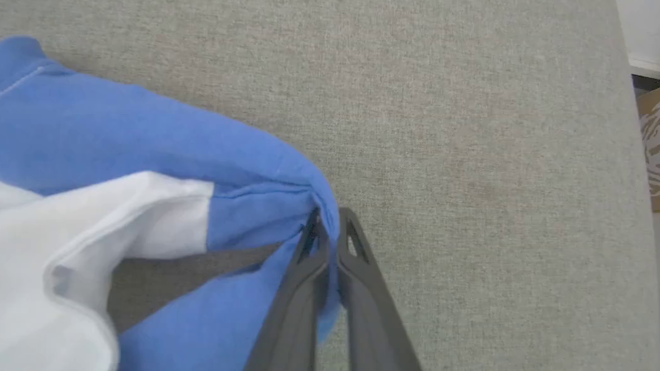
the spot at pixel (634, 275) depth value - 16.9 centimeters.
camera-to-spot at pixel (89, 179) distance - 11.9 centimeters.
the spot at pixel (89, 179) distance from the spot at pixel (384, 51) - 15.1 centimeters.
